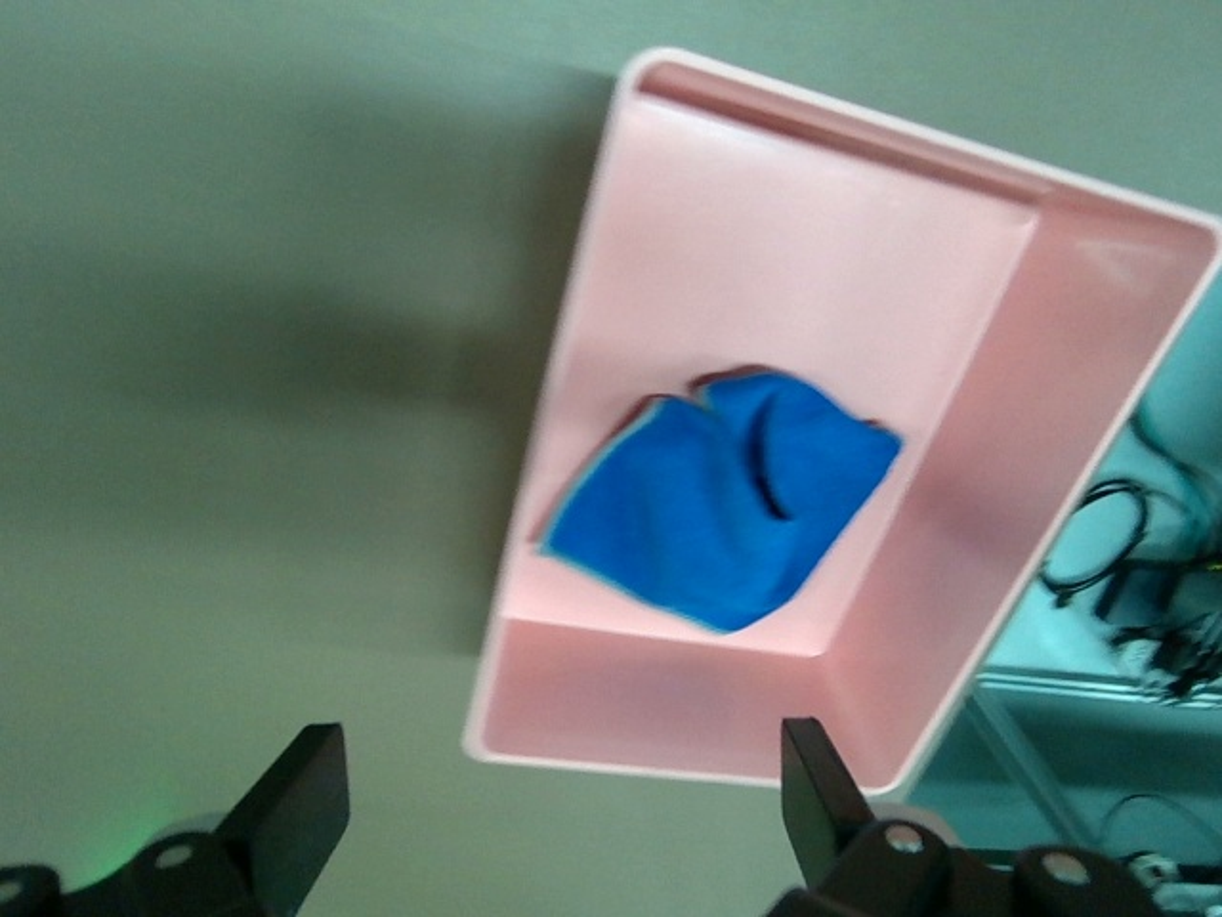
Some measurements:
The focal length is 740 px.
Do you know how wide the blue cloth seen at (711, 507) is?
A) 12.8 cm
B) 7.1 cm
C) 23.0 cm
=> A
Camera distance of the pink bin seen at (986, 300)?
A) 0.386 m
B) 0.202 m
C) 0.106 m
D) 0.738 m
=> A
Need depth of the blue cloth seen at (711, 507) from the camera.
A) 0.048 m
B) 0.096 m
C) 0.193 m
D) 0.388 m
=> D
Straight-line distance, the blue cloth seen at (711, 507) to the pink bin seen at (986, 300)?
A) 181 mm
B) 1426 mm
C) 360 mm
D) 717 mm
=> A
